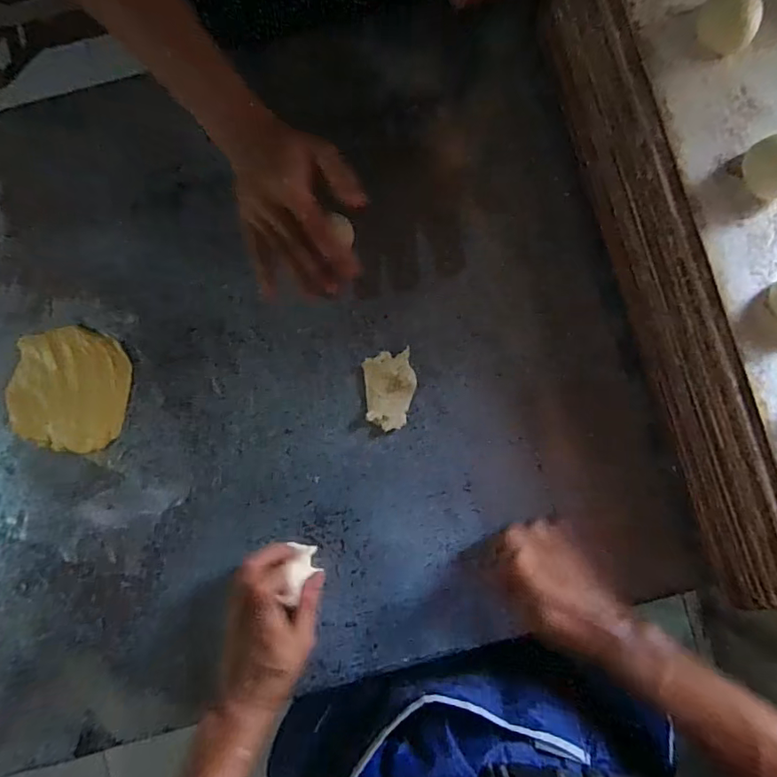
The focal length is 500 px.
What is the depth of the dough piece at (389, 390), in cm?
47.5
